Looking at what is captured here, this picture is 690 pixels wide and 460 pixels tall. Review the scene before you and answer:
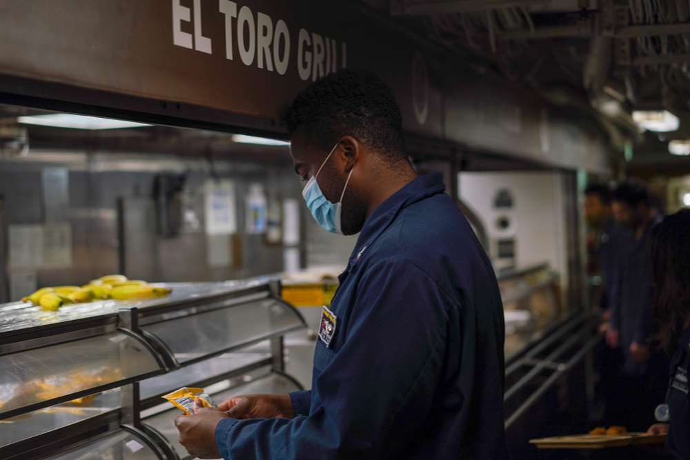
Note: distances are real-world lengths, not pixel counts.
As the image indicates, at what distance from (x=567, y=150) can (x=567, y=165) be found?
137mm

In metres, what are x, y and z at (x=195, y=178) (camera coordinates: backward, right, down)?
(-6.13, -1.34, -0.47)

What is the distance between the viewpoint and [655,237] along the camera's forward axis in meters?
2.44

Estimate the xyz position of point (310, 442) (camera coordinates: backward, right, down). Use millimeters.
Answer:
(-1257, -63, 392)

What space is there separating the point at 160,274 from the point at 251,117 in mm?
3712

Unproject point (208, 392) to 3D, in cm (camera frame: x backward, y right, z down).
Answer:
(-263, -53, 63)

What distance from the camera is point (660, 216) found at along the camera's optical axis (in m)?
4.91

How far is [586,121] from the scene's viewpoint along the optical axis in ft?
23.9

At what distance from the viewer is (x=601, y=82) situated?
12.8ft

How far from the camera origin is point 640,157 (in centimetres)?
1261

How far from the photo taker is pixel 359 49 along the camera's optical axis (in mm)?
2691

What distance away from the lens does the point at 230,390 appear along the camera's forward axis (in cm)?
257

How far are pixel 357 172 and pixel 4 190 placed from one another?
12.4 feet

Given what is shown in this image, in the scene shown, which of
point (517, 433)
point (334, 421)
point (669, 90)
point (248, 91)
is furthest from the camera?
point (669, 90)

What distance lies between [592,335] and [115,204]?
14.6 feet

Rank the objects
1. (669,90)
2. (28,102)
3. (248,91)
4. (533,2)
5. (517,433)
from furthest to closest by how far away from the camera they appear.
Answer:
(669,90), (517,433), (533,2), (248,91), (28,102)

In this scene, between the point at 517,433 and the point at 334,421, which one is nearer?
the point at 334,421

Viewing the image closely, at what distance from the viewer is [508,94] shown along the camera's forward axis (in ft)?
15.4

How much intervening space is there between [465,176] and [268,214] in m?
2.16

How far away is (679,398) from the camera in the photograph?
2240 millimetres

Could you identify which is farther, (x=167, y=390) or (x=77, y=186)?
(x=77, y=186)

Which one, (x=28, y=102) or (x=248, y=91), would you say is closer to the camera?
(x=28, y=102)

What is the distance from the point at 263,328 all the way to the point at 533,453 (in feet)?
5.08
